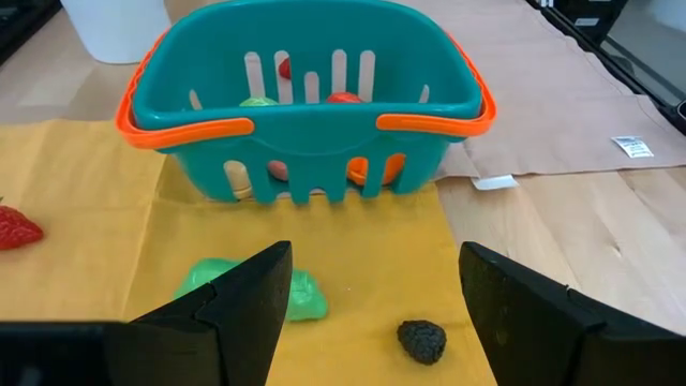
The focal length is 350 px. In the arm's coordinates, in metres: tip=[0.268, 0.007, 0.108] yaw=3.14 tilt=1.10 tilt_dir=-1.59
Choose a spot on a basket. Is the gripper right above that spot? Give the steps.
Basket: at (430, 121)
Going straight down, the gripper lands at: (359, 371)
Error right in the picture: about 0.036 m
Error up in the picture: about 0.098 m
Picture right, in the arm's axes = (cos(yaw), sin(yaw)) = (cos(3.14), sin(3.14)) = (-1.000, 0.002)
Picture up, in the arm's axes = (-sin(yaw), cos(yaw)) = (-0.002, -1.000)
Move = error right * picture right + error up * picture up = 0.036 * (-1.000, 0.002) + 0.098 * (-0.002, -1.000) = (-0.036, -0.098) m
Goal = tip + move = (0.268, 0.007) + (-0.036, -0.098) = (0.232, -0.091) m
Distance to move = sqrt((-0.036)^2 + (-0.098)^2) = 0.104 m
Lined up (within 0.02 m)? 0.104 >= 0.02, so no
